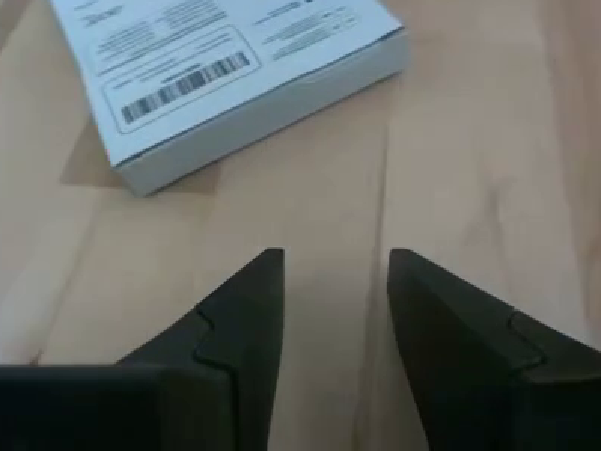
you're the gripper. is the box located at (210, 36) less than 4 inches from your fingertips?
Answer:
Yep.
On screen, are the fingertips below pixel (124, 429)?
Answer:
Nope.
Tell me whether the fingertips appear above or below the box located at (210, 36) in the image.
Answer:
Below.
